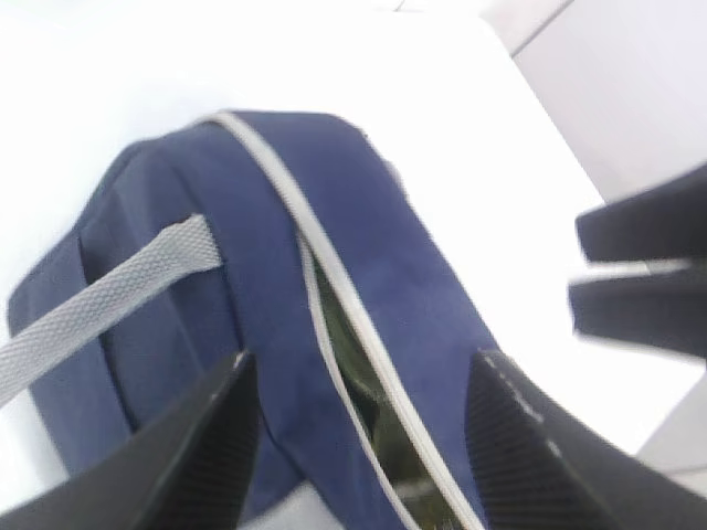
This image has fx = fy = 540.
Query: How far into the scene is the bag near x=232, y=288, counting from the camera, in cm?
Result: 18.0
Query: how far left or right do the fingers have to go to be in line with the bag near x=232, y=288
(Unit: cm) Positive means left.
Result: +4.3
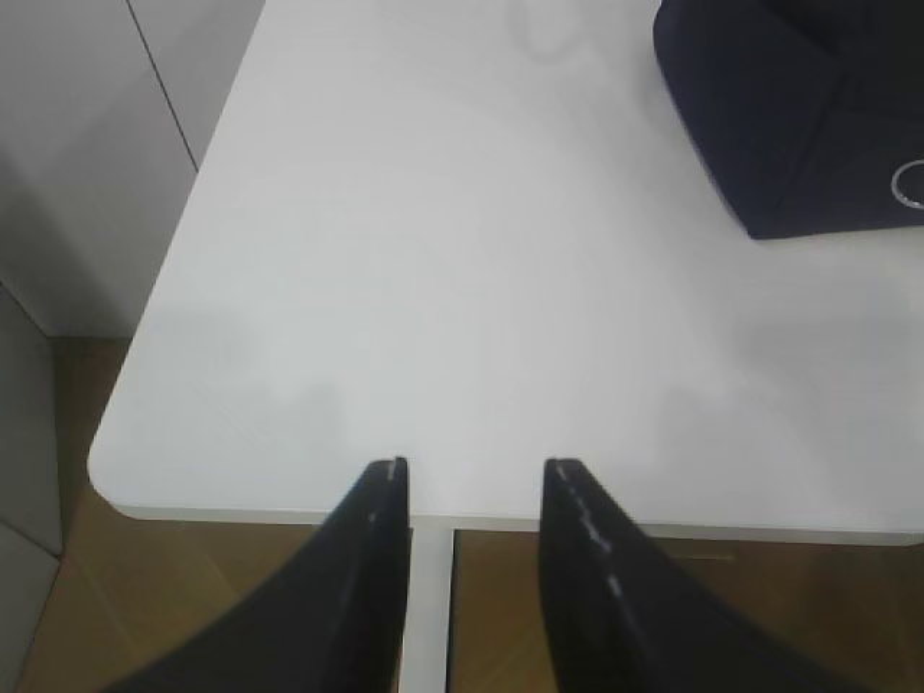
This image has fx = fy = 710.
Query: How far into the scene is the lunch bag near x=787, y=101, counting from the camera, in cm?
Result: 37.8
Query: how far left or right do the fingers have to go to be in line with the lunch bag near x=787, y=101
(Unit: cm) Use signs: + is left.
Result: -16.7
